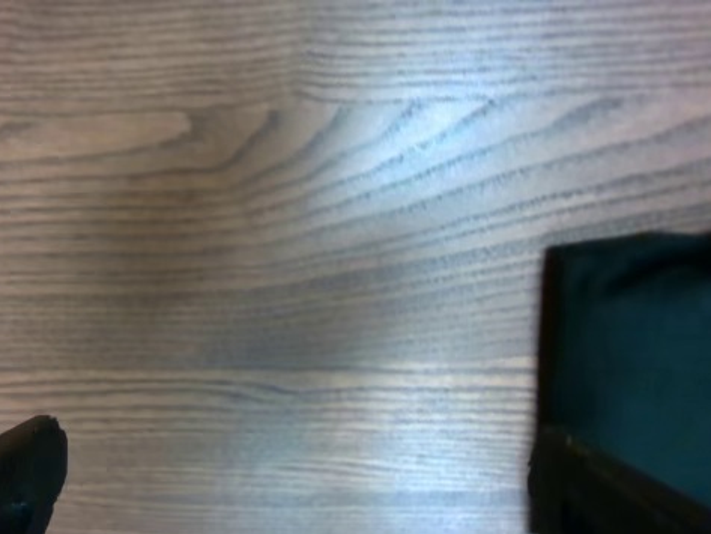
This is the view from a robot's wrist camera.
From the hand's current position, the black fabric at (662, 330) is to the right.
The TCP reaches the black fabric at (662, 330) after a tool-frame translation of 0.168 m right, 0.051 m down and 0.120 m forward.
